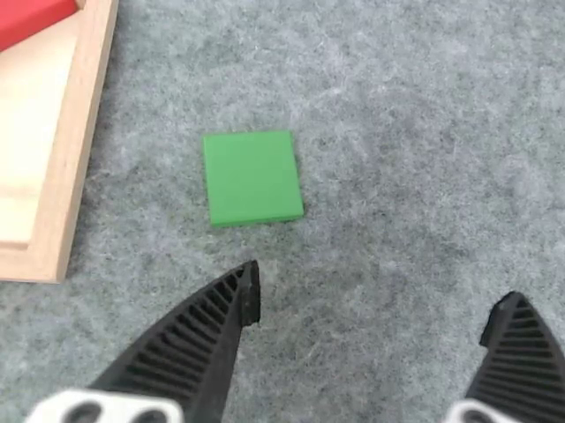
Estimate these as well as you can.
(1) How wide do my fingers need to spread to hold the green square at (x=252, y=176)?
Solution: Close to 3.6 cm.
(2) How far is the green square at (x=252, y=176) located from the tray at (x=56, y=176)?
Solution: approx 7.0 cm
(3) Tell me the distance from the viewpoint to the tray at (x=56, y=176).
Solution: I'd estimate 14.4 cm.
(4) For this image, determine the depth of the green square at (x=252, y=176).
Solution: Depth: 15.6 cm.
